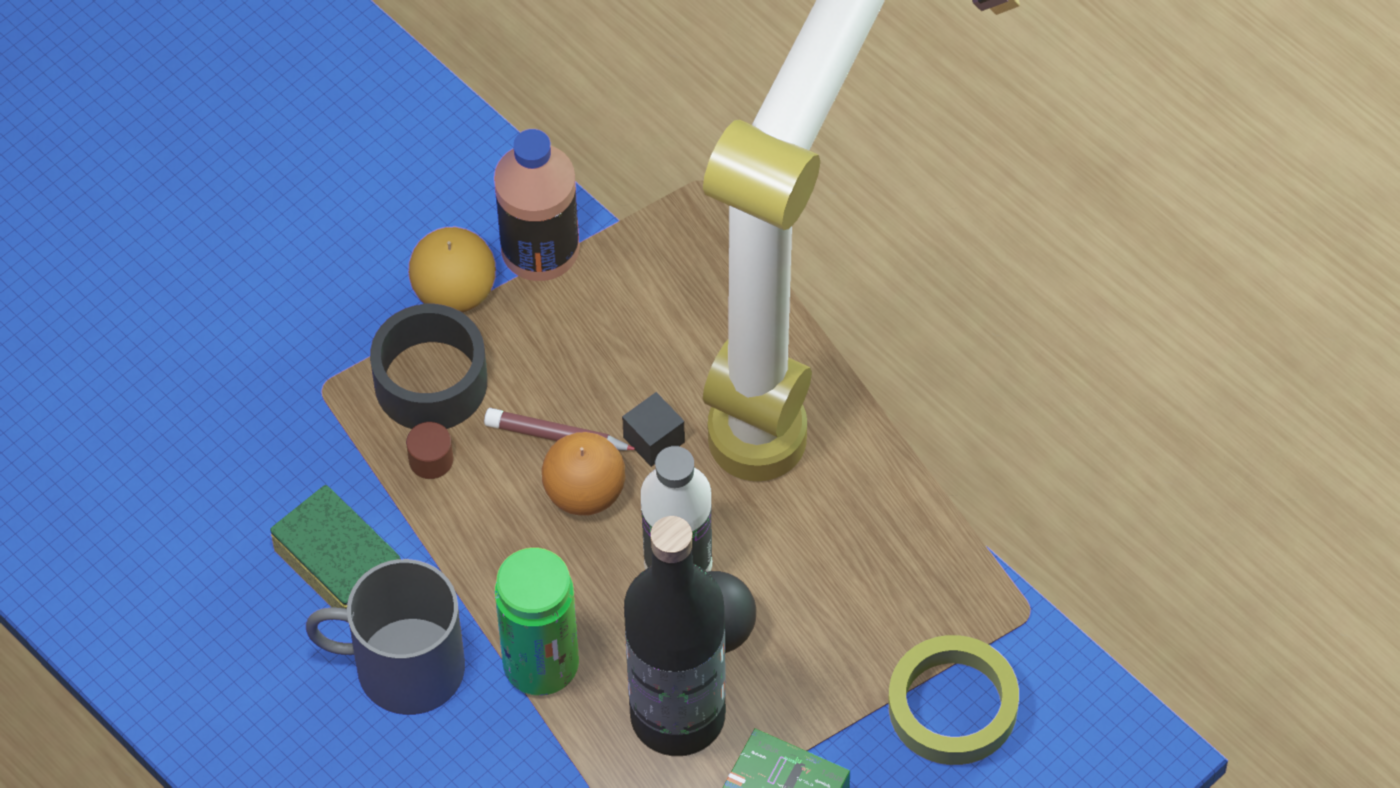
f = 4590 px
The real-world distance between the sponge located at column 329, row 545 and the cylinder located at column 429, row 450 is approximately 0.4 feet.
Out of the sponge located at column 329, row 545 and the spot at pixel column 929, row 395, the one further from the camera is the spot at pixel column 929, row 395.
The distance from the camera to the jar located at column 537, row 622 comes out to 11.6 feet.
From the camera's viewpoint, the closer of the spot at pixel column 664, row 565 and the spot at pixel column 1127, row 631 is the spot at pixel column 664, row 565.
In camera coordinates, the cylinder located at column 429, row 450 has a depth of 12.2 feet.
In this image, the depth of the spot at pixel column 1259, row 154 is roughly 16.4 feet.
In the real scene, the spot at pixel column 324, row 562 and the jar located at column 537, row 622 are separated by 0.7 feet, point to point.
